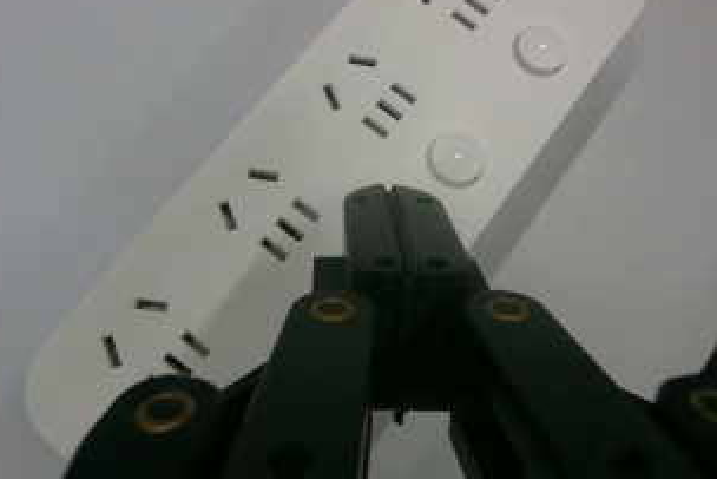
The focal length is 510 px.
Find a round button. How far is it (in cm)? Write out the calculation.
Location: (541, 46)
Edges: (515, 49), (567, 49)
Size in the image = 567 − 515 = 52 px
True size ≈ 1.5 cm
Distance from the camera = focal length × true size ÷ size in the image = 510 × 1.5 ÷ 52 = 14.7 cm
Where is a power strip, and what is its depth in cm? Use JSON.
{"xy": [425, 95], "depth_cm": 14.0}
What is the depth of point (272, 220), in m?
0.130
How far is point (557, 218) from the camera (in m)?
0.168
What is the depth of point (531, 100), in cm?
14.3
